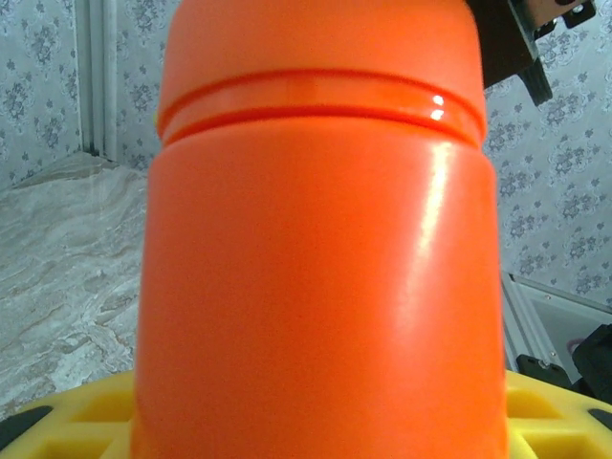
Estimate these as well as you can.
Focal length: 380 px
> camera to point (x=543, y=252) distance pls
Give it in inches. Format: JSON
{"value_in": 26.5}
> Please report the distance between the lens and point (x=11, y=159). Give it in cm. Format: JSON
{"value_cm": 52.1}
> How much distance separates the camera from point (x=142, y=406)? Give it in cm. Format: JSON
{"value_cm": 5.6}
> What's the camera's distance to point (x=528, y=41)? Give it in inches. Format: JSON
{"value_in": 4.2}
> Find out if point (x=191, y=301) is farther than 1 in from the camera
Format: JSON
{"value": true}
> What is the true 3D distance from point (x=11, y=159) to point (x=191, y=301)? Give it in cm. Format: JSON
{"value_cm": 62.9}
